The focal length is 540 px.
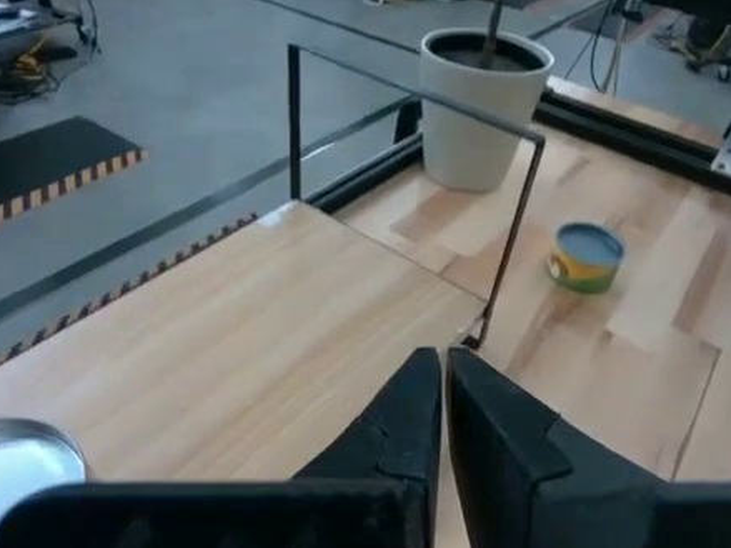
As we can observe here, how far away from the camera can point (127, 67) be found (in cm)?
292.9

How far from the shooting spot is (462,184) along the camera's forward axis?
0.59 meters

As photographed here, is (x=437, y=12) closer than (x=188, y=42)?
No

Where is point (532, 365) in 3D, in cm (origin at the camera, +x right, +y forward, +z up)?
(12.9, 41.0, -7.1)

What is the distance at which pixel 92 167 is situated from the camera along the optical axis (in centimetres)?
215.6

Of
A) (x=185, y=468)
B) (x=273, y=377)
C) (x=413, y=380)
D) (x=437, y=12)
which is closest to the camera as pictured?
(x=413, y=380)

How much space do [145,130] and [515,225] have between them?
2422 mm

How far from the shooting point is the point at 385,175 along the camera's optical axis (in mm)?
593

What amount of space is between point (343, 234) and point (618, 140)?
1.473 ft

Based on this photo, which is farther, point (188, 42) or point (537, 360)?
point (188, 42)

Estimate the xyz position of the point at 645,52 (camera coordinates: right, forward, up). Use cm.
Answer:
(199.8, 372.7, 158.1)

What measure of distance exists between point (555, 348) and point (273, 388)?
22.8 cm

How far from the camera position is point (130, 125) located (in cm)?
246.0

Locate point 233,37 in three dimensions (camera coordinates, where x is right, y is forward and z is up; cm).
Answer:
(-81.5, 339.8, 147.2)

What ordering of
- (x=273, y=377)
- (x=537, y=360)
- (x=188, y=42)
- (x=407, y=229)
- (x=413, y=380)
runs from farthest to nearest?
(x=188, y=42), (x=407, y=229), (x=537, y=360), (x=273, y=377), (x=413, y=380)

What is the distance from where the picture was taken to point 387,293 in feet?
1.30

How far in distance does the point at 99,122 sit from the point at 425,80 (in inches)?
92.66

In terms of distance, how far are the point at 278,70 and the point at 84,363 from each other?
297.7 cm

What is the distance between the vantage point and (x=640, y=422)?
1.231ft

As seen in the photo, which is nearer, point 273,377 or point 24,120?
point 273,377

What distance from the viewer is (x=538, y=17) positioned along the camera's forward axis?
4156 mm

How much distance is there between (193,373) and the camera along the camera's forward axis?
335 mm

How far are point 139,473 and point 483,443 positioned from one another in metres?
0.26
